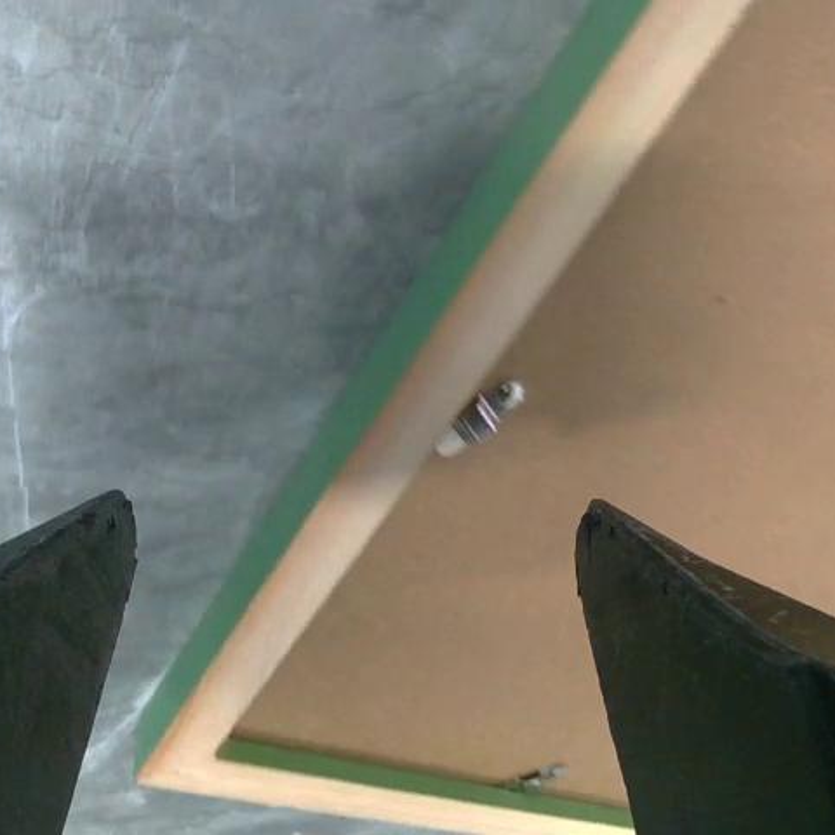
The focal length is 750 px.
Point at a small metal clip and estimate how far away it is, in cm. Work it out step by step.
Location: (477, 418)
Edges: (443, 456), (518, 381)
Apparent size = sqrt((518 - 443)^2 + (456 - 381)^2) = 106 px
Actual size ≈ 2.5 cm
Distance = focal length * actual size / apparent size = 750 * 2.5 / 106 = 17.7 cm
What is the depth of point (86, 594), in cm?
12.4
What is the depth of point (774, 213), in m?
0.160
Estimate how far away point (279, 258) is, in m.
0.145
